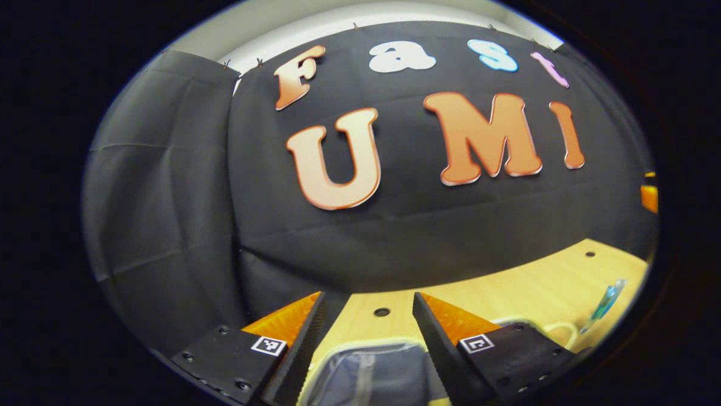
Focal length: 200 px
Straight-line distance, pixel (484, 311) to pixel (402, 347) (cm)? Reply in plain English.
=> About 26.5cm.
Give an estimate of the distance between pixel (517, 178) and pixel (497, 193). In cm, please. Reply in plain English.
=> approx 9.3cm
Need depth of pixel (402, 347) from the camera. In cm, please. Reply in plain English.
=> The depth is 26.7cm.
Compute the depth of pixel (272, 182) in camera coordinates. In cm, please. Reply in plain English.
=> Roughly 60.6cm.
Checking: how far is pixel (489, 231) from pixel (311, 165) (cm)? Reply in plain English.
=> approx 59.9cm
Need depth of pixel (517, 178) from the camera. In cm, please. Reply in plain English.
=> Estimated at 43.0cm.
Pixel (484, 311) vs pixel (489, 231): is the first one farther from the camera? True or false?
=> False
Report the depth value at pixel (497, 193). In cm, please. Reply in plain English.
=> I'd say 45.8cm.
